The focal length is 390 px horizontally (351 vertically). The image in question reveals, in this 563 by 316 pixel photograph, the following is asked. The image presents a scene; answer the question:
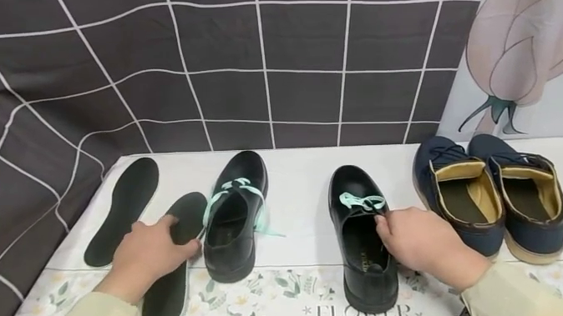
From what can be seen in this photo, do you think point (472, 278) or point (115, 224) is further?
point (115, 224)

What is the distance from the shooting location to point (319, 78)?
630 millimetres

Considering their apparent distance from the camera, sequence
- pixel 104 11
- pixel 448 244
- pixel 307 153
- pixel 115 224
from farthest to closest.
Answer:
pixel 307 153
pixel 115 224
pixel 104 11
pixel 448 244

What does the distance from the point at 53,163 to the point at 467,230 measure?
59.6cm

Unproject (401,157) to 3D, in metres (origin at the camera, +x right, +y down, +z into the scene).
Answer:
(0.222, -0.001, 0.712)

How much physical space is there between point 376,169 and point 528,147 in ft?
0.928

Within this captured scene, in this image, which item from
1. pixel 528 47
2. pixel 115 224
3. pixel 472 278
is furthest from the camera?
pixel 115 224

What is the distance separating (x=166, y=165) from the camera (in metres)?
0.764

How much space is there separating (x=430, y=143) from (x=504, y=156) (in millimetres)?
116

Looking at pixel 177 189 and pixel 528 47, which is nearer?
pixel 528 47

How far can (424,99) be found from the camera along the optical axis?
65.1 cm

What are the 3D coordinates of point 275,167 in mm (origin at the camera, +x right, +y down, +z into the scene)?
(-11, 20, 728)

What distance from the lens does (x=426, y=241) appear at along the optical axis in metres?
0.466

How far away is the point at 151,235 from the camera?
1.826ft

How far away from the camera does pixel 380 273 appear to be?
1.565 ft

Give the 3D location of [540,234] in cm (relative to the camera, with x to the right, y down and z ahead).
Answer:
(34.3, 11.3, 51.2)

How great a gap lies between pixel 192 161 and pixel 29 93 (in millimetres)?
290

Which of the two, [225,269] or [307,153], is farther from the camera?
[307,153]

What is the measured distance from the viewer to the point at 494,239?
1.697ft

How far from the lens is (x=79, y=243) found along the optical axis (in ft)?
2.124

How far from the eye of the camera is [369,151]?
0.736 metres

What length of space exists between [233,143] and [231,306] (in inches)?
13.08

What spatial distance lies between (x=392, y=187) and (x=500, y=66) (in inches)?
11.01
